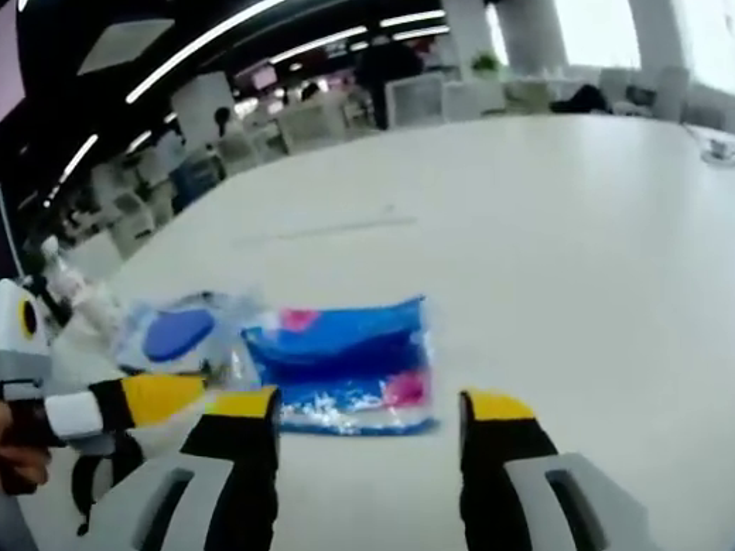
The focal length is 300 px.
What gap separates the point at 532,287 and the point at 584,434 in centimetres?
12.8

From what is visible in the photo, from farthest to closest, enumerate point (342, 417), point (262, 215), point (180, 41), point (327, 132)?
point (180, 41)
point (327, 132)
point (262, 215)
point (342, 417)

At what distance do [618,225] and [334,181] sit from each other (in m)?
0.49

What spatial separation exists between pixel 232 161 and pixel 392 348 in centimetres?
303.8

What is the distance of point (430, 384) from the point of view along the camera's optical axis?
6.66 inches

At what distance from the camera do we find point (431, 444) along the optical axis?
0.478ft

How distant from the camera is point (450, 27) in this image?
11.979 feet

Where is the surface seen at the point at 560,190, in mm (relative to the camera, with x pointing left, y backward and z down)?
(-255, -324, -110)

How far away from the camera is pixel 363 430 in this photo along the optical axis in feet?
0.53

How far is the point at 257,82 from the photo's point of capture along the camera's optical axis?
272.3 centimetres

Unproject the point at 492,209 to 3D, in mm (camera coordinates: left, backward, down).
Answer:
(-148, -327, -77)

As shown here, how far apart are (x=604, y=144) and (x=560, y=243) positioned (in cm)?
42.2

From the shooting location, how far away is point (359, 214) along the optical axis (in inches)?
16.14

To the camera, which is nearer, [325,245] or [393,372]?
[393,372]

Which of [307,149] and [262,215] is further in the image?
[307,149]

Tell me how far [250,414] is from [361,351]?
0.11 metres

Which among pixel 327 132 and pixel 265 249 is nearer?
pixel 265 249

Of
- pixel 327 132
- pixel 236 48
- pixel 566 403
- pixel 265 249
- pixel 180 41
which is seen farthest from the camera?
pixel 236 48

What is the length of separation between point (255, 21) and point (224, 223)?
16.311ft

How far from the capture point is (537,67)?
3.21 metres

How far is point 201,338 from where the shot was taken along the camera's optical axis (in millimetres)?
257

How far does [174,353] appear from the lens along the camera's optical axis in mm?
243

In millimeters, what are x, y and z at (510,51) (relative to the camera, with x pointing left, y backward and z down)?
(-2511, -3647, -3835)
